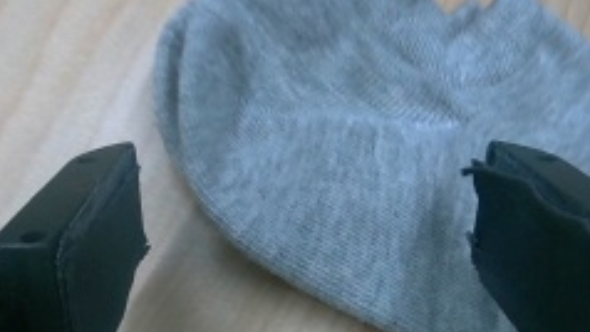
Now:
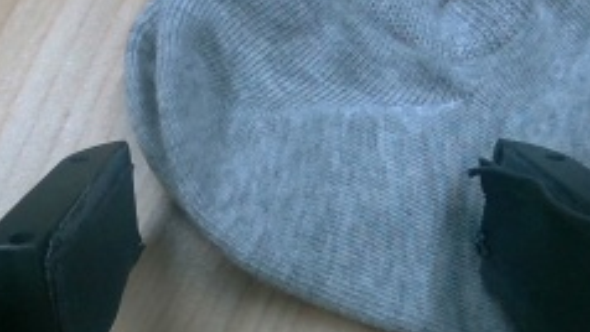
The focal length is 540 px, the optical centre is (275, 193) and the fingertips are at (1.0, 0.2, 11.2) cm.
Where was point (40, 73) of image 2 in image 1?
[135, 83]
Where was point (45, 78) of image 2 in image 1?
[139, 88]
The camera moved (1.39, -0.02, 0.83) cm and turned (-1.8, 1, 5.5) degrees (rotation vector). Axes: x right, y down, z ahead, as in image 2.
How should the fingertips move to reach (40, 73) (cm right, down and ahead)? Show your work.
Match in image 1: (135, 83)
Lens distortion: small
Corrected for the turn = (135, 83) rotated by (1.8, -1, -5.5) degrees = (113, 79)
Shift in x = 113 - 40 = 73 px
Pixels from centre = 113 - 275 = -162 px
Depth = (focal length * move right - pixels from centre * move ahead) / shift = (540 * 1.39 - (-162) * 0.83) / 73 = (750.6 - (-134.46)) / 73 = 885.06 / 73 = 12.1 cm
Right of the camera = (x - centre x) * depth / focal length = (40 - 275) * 12.1 / 540 = -5.3 cm
Down from the camera = (y - centre y) * depth / focal length = (73 - 193) * 12.1 / 540 = -2.7 cm
From the fingertips = (right, down, depth) - fingertips = (-5.3, -2.7, 12.1) - (1.0, 0.2, 11.2) = (-6.3, -2.9, 0.9) cm
Is that point where the fingertips would close? no
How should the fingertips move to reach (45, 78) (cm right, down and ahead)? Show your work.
Match in image 1: (139, 88)
Lens distortion: small
Corrected for the turn = (139, 88) rotated by (1.8, -1, -5.5) degrees = (118, 84)
Shift in x = 118 - 45 = 73 px
Pixels from centre = 118 - 275 = -157 px
Depth = (focal length * move right - pixels from centre * move ahead) / shift = (540 * 1.39 - (-157) * 0.83) / 73 = (750.6 - (-130.31)) / 73 = 880.91 / 73 = 12.1 cm
Right of the camera = (x - centre x) * depth / focal length = (45 - 275) * 12.1 / 540 = -5.2 cm
Down from the camera = (y - centre y) * depth / focal length = (78 - 193) * 12.1 / 540 = -2.6 cm
From the fingertips = (right, down, depth) - fingertips = (-5.2, -2.6, 12.1) - (1.0, 0.2, 11.2) = (-6.2, -2.8, 0.9) cm
Is that point where the fingertips would close? no
